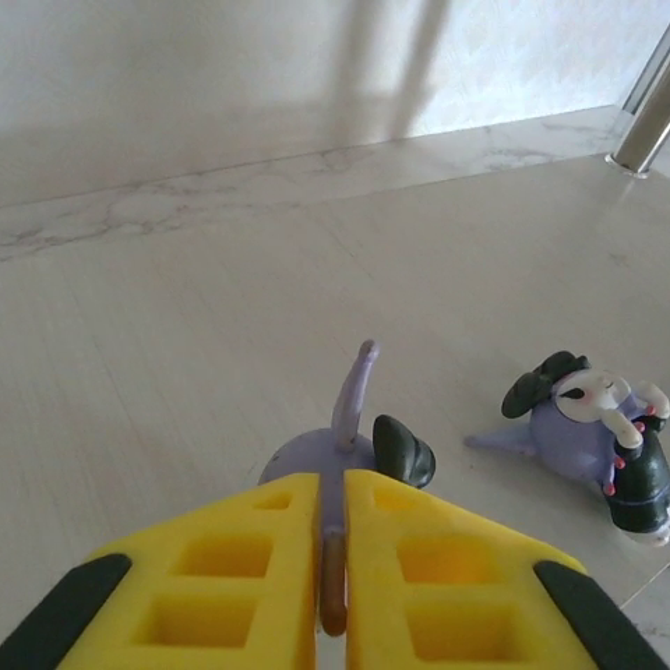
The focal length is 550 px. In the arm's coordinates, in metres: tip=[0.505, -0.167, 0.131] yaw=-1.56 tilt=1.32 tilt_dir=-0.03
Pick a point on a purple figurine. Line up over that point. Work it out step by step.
Purple figurine: at (334, 450)
Where the gripper would land: (293, 612)
Error right in the picture ≈ 0.001 m
Error up in the picture ≈ 0.016 m
Picture right, in the arm's axes = (cos(yaw), sin(yaw)) = (cos(-1.56), sin(-1.56)) = (0.011, -1.000)
Picture up, in the arm's axes = (-sin(yaw), cos(yaw)) = (1.000, 0.011)
Move = error right × picture right + error up × picture up = 0.001 × (0.011, -1.000) + 0.016 × (1.000, 0.011) = (0.016, -0.001) m
Target = tip + move = (0.505, -0.167) + (0.016, -0.001) = (0.521, -0.168) m
Distance to move = √(0.016² + (-0.001)²) = 0.016 m
Already lined up (within 0.02 m)? 0.016 < 0.02, so yes
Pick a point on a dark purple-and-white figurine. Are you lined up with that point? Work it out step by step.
Dark purple-and-white figurine: at (591, 429)
Where the gripper would land: (293, 612)
Error right in the picture ≈ 0.080 m
Error up in the picture ≈ 0.046 m
Picture right, in the arm's axes = (cos(yaw), sin(yaw)) = (cos(-1.56), sin(-1.56)) = (0.011, -1.000)
Picture up, in the arm's axes = (-sin(yaw), cos(yaw)) = (1.000, 0.011)
Move = error right × picture right + error up × picture up = 0.080 × (0.011, -1.000) + 0.046 × (1.000, 0.011) = (0.047, -0.079) m
Target = tip + move = (0.505, -0.167) + (0.047, -0.079) = (0.552, -0.246) m
Distance to move = √(0.047² + (-0.079)²) = 0.092 m
Lined up (within 0.02 m)? 0.092 ≥ 0.02, so no
